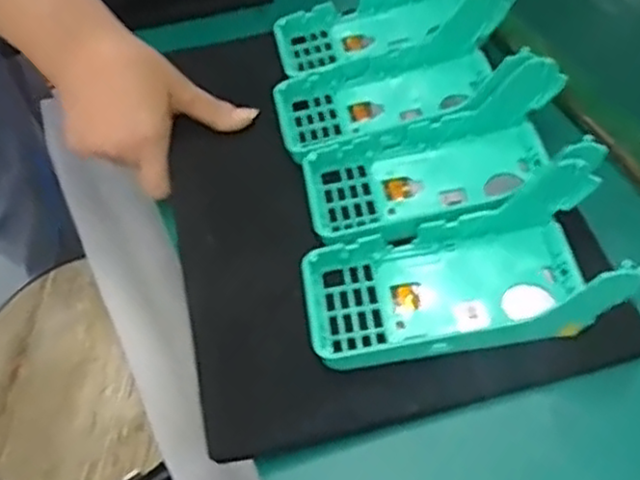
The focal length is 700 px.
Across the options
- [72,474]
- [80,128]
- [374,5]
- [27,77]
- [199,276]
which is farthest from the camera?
[27,77]

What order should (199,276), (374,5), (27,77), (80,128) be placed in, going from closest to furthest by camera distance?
1. (199,276)
2. (80,128)
3. (374,5)
4. (27,77)

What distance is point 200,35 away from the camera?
2.031 ft

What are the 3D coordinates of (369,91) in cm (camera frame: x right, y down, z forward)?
(3.7, -11.1, 52.6)

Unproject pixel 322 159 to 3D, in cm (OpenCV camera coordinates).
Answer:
(0.2, -5.4, 47.2)

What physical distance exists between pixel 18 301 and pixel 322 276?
505 millimetres

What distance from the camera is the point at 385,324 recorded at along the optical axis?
0.406m

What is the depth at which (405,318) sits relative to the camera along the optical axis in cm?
40.2

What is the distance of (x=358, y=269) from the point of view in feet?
1.402

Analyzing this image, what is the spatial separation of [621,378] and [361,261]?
0.520ft

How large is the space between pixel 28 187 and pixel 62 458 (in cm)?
40.5

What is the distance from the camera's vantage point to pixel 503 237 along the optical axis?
42.7 centimetres

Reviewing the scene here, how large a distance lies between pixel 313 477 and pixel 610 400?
16.7 cm

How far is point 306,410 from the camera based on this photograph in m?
0.384

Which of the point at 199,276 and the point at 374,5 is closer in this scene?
the point at 199,276

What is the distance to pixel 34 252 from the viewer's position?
1060mm

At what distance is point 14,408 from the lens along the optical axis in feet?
2.383

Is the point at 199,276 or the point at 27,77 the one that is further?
the point at 27,77

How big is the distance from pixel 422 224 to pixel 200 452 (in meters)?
0.333

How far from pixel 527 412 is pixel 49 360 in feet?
1.776

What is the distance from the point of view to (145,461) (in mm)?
668

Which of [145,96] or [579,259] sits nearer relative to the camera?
[579,259]

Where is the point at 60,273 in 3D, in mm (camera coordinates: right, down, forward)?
(-299, 38, 808)
